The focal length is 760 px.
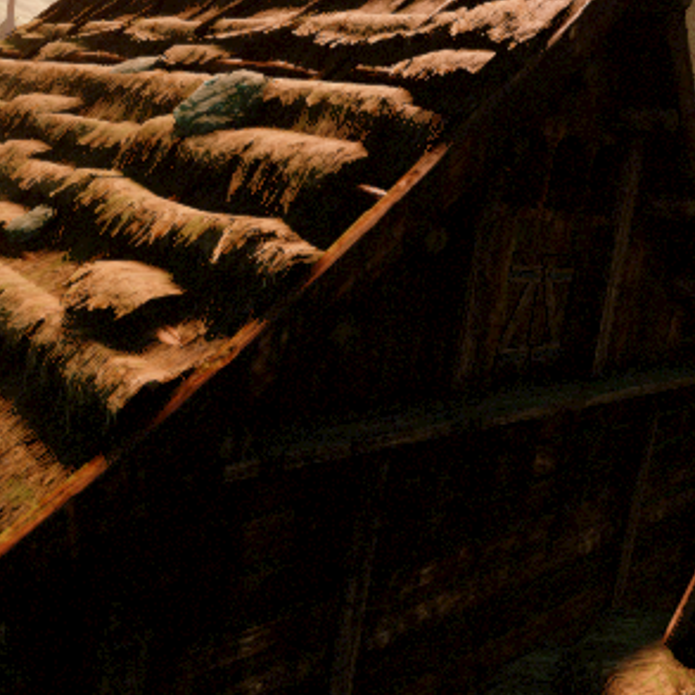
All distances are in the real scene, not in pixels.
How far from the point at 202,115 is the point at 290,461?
3277mm

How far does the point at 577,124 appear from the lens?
21.4 ft

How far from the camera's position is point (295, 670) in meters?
5.72

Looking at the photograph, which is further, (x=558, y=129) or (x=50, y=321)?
(x=558, y=129)

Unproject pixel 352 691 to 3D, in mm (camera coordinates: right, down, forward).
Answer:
(102, 2535, 6185)

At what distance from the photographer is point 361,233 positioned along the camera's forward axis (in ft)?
15.4

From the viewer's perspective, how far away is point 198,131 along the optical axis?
6.55 m

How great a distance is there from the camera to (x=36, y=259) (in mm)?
6540

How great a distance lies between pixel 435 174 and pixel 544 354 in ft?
9.54

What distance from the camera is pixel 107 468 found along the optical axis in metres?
4.15

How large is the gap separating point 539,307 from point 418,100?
2.49 meters

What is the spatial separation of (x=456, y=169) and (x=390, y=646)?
12.4 ft

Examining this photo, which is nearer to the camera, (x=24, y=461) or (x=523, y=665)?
(x=523, y=665)

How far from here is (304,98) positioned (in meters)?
6.18

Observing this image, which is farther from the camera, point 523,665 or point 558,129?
point 558,129

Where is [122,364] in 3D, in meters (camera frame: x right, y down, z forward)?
(-1.21, 0.05, 4.55)

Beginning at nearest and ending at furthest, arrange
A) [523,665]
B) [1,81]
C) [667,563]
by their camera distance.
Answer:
[523,665], [667,563], [1,81]

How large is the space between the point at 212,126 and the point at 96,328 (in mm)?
2181

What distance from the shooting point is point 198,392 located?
4316mm

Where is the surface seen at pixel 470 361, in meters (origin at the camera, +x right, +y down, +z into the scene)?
(1.06, 0.09, 6.30)

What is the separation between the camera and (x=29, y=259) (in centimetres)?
658

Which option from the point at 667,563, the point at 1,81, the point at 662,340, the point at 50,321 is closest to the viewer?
the point at 50,321

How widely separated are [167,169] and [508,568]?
15.4 ft
